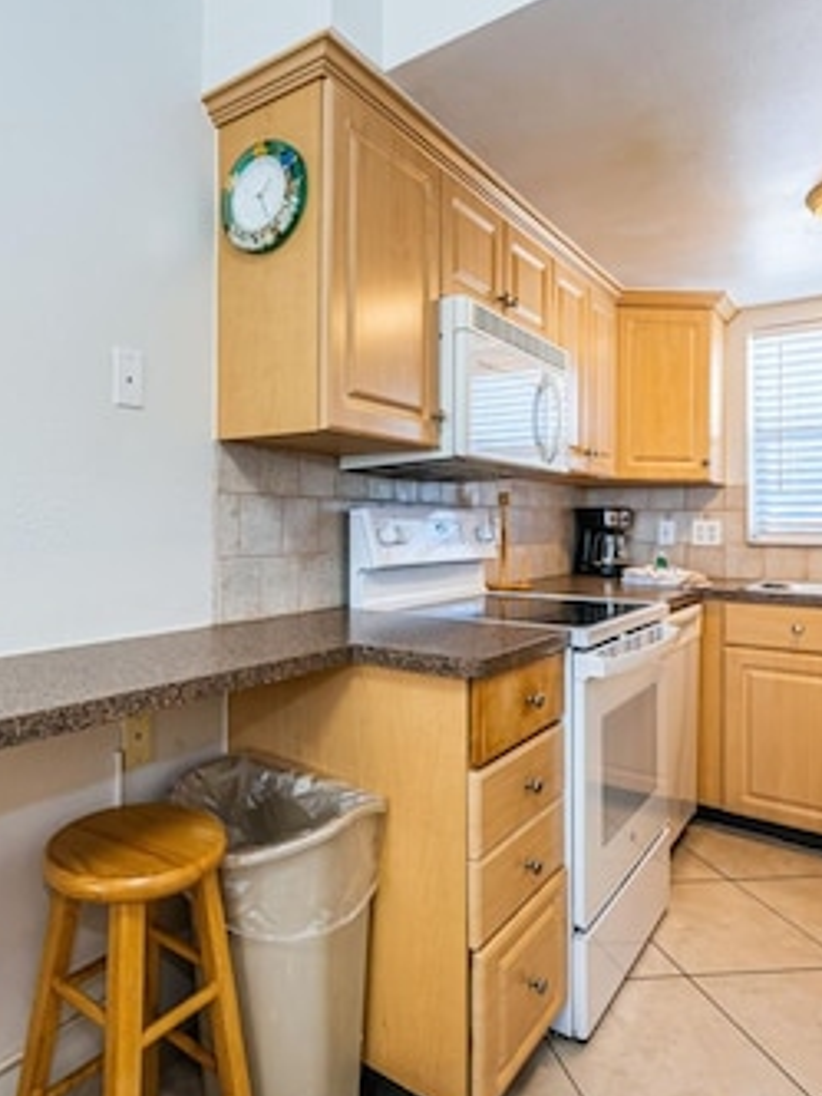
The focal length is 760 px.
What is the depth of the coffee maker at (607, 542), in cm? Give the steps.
Opposite edges: (603, 505), (603, 577)
True size ~ 32.4 cm
Apparent size = 577 - 505 = 72 px
Distance = focal length * true size / apparent size = 760 * 32.4 / 72 = 342.0 cm
